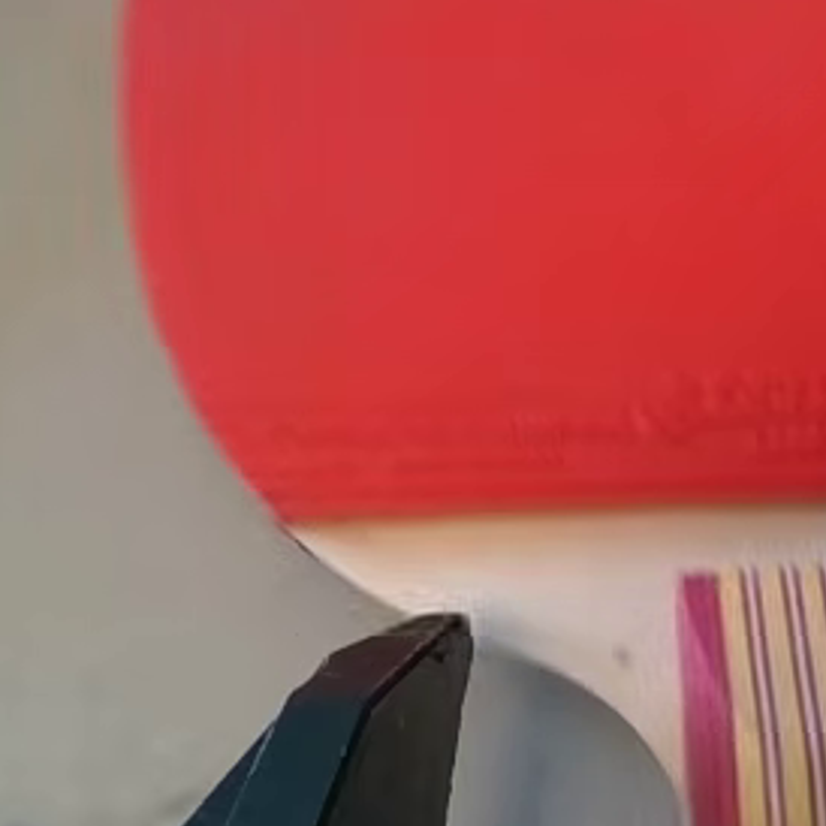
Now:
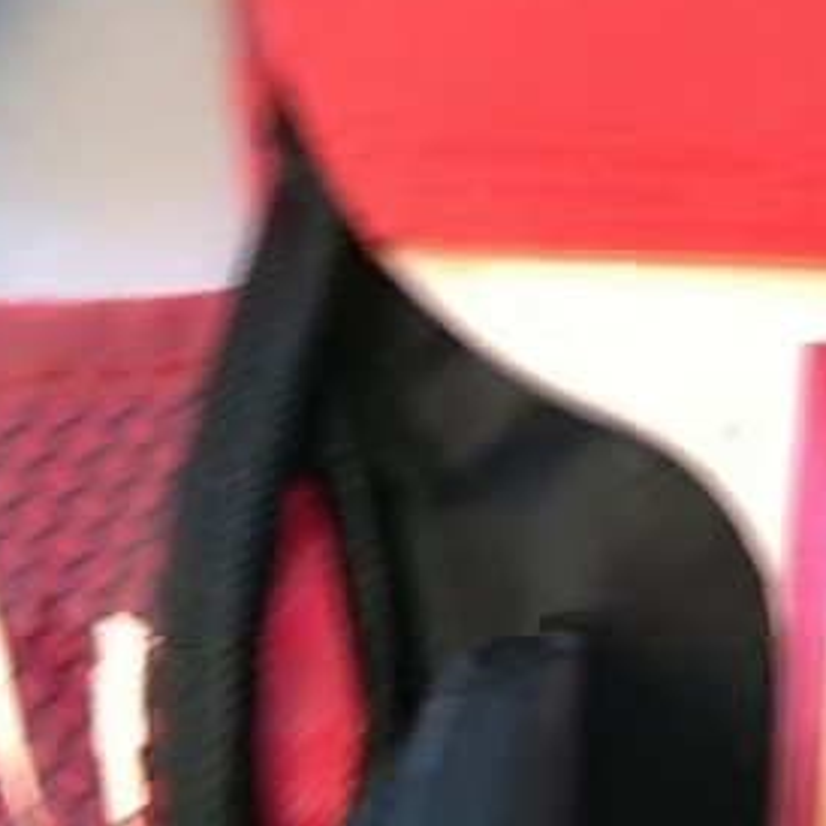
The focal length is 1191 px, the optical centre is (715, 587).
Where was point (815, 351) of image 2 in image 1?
moved
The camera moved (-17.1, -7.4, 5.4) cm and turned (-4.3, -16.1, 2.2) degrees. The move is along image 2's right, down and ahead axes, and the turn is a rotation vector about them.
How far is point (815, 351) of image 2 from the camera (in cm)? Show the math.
In image 1: it moved, so can't triangulate
Estimated depth ≈ 9.9 cm
